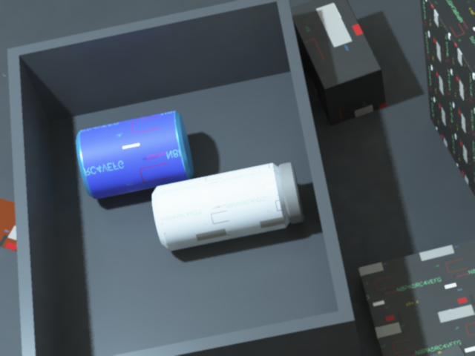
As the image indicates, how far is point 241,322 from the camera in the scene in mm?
1417

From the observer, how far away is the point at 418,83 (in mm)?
1552

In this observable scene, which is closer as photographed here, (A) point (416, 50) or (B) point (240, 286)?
(B) point (240, 286)

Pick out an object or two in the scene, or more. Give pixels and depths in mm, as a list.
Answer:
- can [134,155]: 1471 mm
- box [338,59]: 1504 mm

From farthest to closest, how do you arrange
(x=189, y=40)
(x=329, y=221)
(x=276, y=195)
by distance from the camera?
(x=189, y=40)
(x=276, y=195)
(x=329, y=221)

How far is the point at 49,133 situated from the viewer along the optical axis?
1.591m

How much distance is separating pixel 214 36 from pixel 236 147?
0.396 feet

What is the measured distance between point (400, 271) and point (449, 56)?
21.7 cm

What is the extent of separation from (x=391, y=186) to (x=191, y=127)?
23.3 cm

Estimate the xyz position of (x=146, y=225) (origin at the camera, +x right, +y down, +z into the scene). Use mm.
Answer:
(-95, 50, 1501)

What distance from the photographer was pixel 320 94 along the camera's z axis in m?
1.527

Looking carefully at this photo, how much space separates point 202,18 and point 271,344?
388mm

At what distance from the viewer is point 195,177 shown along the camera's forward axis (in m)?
1.526

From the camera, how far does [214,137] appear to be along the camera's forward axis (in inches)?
61.09

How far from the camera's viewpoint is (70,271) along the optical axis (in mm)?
1484

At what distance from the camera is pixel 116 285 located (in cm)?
146.5

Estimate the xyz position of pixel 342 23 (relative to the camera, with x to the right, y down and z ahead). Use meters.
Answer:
(0.112, -0.165, 1.531)
